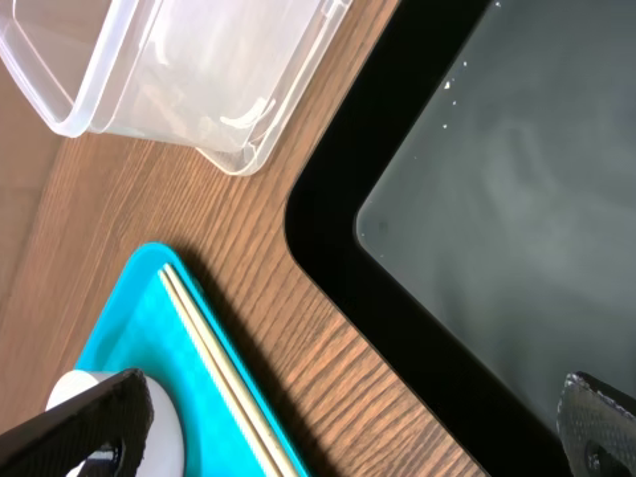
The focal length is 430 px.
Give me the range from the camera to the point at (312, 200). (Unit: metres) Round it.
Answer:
roughly 0.20 metres
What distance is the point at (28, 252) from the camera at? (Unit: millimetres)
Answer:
roughly 515 millimetres
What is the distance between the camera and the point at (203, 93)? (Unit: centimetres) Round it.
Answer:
roughly 23 centimetres
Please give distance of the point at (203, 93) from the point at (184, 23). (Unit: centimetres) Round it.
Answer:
roughly 4 centimetres
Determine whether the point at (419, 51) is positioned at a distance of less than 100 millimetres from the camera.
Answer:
no
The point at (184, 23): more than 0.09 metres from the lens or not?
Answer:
yes
